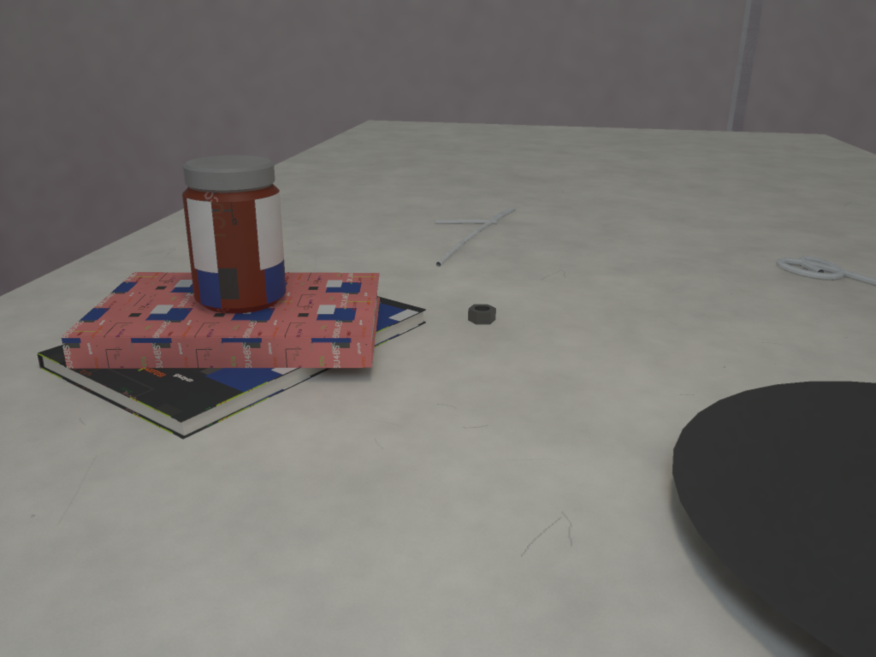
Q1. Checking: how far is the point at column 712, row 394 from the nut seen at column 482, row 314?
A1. around 18cm

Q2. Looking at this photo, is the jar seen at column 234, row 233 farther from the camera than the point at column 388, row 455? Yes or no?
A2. yes

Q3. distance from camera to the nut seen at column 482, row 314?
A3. around 58cm

